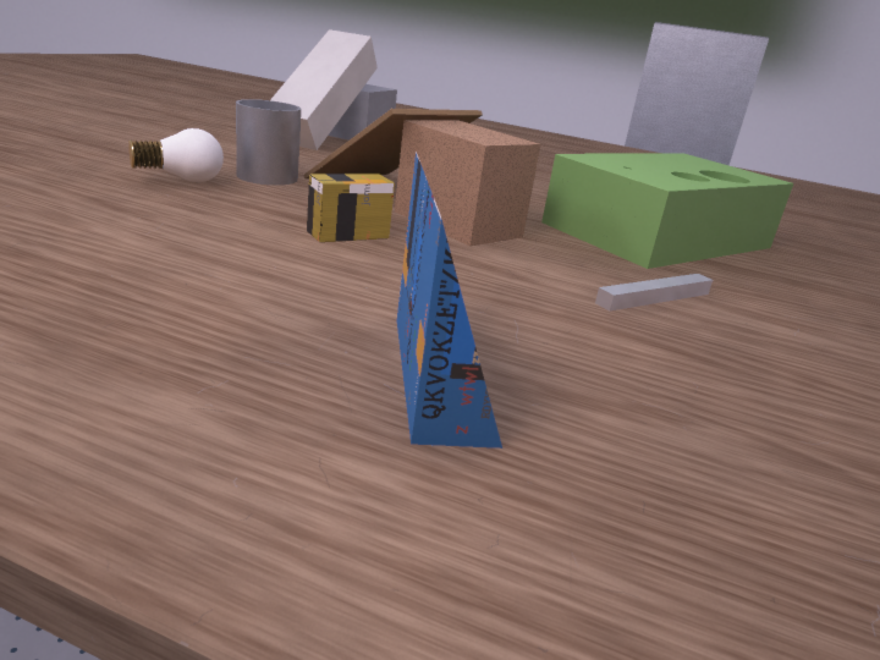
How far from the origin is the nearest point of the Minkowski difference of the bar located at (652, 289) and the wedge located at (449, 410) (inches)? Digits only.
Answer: 5
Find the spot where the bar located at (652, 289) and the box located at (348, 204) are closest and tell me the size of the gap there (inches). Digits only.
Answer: 7
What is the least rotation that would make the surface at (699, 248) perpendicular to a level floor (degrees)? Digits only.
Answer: 0
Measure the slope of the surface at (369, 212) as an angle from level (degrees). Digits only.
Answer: 90
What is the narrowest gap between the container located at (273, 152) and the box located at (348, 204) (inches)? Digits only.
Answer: 6
